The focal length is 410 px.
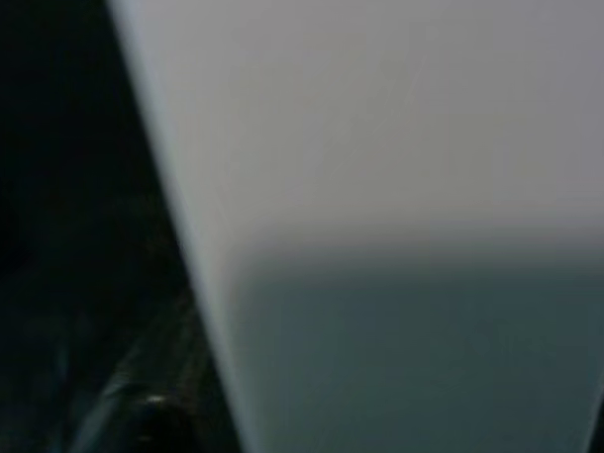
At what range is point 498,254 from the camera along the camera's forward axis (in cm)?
7.5

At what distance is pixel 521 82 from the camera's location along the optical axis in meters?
0.06

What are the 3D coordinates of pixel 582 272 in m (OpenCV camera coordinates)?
(0.052, 0.009, 0.073)

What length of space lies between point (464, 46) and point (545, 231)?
3.7 centimetres

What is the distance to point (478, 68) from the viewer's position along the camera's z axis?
0.06 m

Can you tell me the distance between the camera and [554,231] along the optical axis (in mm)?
73

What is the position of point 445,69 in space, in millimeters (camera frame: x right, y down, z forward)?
(23, -25, 63)

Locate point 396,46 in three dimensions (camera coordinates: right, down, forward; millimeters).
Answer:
(15, -29, 65)

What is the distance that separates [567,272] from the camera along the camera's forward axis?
0.242ft

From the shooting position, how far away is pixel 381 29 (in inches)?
2.51

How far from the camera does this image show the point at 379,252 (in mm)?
82

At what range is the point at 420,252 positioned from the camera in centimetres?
7.9

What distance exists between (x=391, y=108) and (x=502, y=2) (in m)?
0.02

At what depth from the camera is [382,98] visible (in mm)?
69
